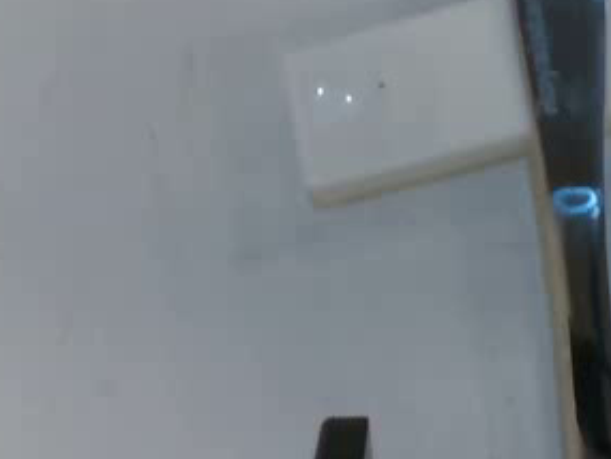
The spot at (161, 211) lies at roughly 29.9 cm from the camera.
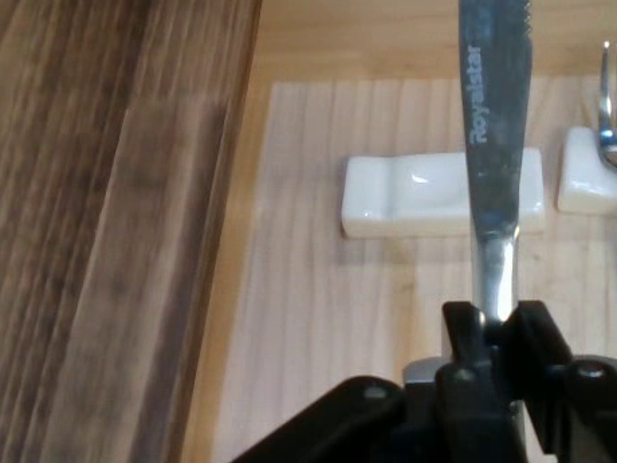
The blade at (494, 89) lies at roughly 17.1 cm from the camera.
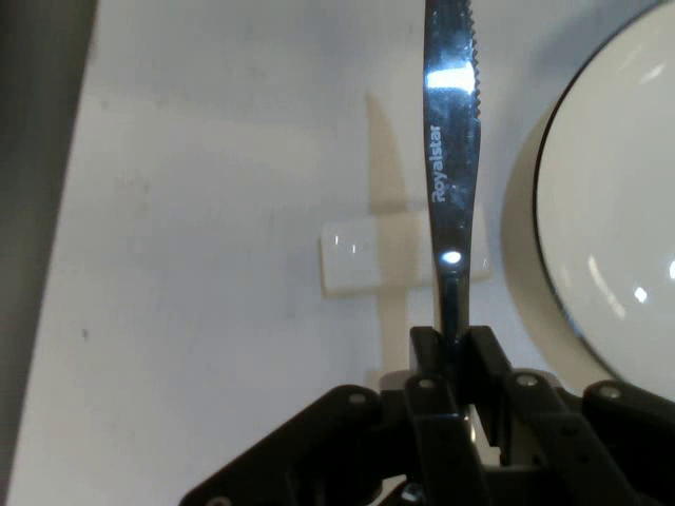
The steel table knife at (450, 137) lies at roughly 16.9 cm from the camera.
